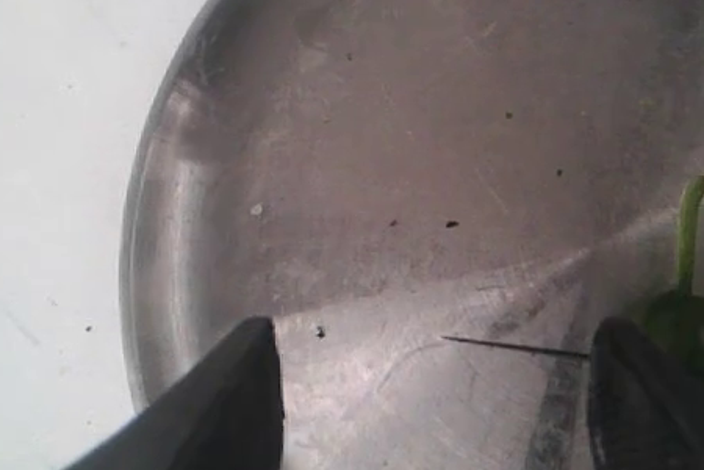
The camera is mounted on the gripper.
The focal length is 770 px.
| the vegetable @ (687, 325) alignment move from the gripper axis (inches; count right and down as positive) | (2.5, 1.2) |
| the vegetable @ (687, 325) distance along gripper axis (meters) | 0.064 |
